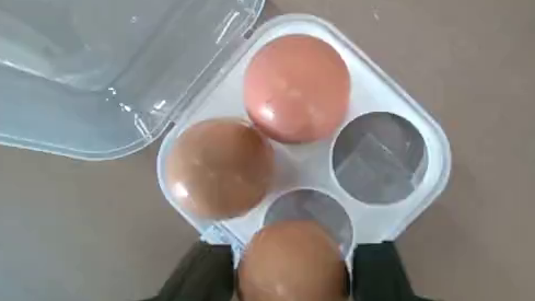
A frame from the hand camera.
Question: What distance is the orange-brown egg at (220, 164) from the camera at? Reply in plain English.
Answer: As far as I can tell, the orange-brown egg at (220, 164) is 15.9 cm from the camera.

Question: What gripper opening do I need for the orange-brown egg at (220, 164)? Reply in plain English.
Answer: The orange-brown egg at (220, 164) has a width of 4.2 cm.

